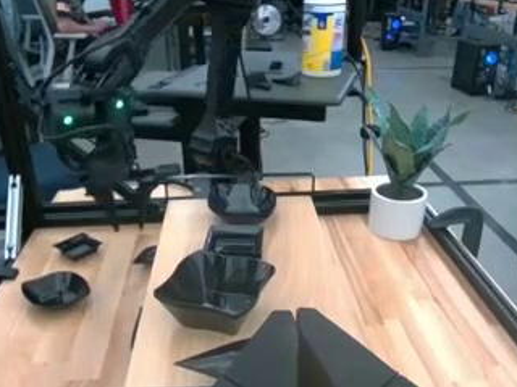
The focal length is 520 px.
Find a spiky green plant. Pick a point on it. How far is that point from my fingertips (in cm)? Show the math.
Where the fingertips would meet: pixel (295, 331), depth ≈ 10.9 cm
Spiky green plant: pixel (409, 144), depth ≈ 82.7 cm
Ahead = object depth - fingertip depth = 82.7 - 10.9 = 71.8 cm
Right of the fingertips ≈ 25.0 cm
Down from the fingertips ≈ -17.4 cm
Straight-line distance = √(ahead² + right² + down²) = √(71.8² + 25.0² + (-17.4)²) = 78.0 cm
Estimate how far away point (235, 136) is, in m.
0.93
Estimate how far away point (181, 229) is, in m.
0.64
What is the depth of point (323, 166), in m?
3.23
